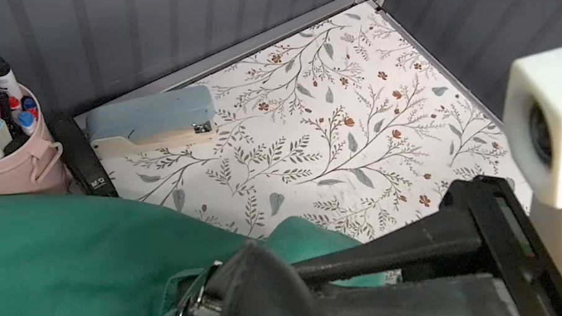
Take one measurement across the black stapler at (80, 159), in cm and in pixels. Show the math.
Real span ≈ 10.7 cm
Edge pixels: (54, 112), (101, 196)
Span in pixels = √((101 − 54)² + (196 − 112)²) = 96 px
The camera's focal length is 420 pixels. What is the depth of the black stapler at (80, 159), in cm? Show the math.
Distance = focal length × real span / span in pixels = 420 × 10.7 / 96 = 46.8 cm
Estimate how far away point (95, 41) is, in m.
0.483
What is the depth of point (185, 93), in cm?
49.9
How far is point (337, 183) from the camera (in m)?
0.560
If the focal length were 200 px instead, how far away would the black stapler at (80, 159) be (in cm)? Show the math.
Distance = focal length × real span / span in pixels = 200 × 10.7 / 96 = 22.3 cm
